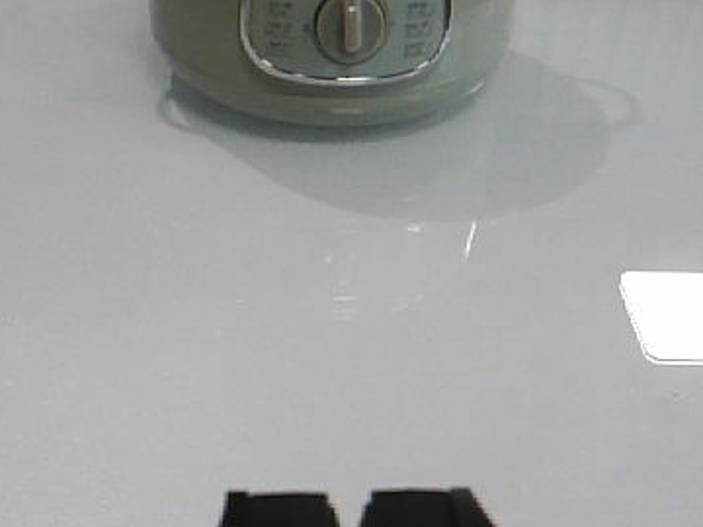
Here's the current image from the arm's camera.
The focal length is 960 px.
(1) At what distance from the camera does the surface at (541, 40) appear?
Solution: 765 mm
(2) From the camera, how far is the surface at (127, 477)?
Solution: 390 mm
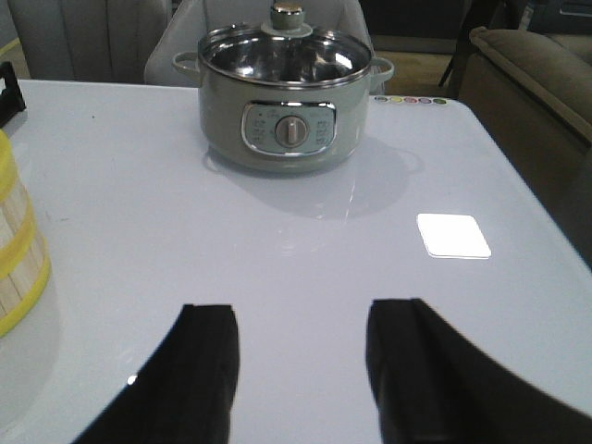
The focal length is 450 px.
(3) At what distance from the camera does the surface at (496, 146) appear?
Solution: 753 mm
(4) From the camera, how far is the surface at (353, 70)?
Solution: 628 mm
